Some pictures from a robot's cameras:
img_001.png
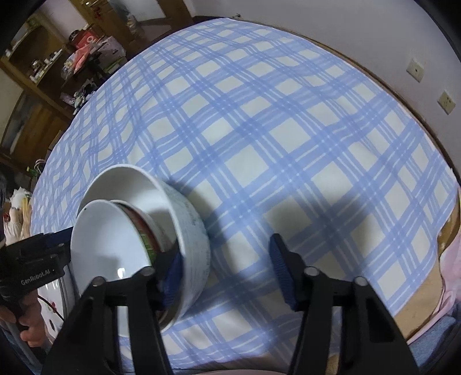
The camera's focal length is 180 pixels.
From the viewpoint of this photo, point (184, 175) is 17 cm away.
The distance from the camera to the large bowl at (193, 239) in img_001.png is 11 cm.
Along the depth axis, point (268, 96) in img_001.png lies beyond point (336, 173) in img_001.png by 4 cm.
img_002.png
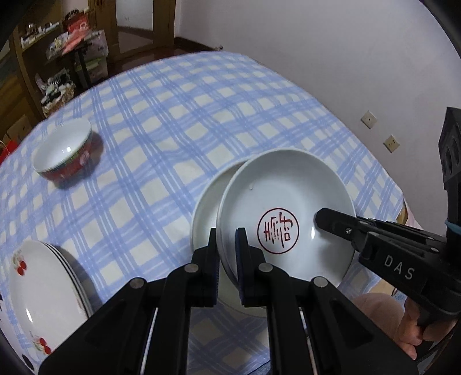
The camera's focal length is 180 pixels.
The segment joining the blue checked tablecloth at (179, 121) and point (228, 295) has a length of 24 cm.
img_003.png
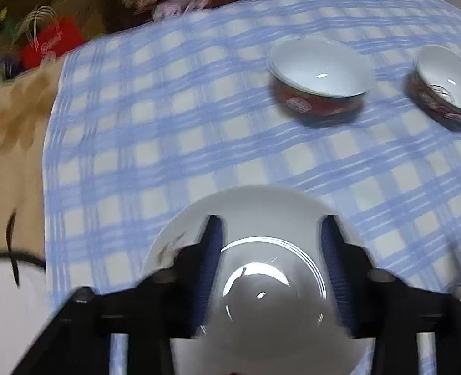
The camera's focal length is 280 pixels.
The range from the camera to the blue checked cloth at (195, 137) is 29 cm.
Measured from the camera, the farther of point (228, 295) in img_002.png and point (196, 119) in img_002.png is point (196, 119) in img_002.png.
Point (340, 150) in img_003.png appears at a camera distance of 27 cm.
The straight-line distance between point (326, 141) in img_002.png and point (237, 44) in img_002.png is 134 cm.
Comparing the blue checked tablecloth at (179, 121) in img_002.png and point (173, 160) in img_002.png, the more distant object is the blue checked tablecloth at (179, 121) in img_002.png.
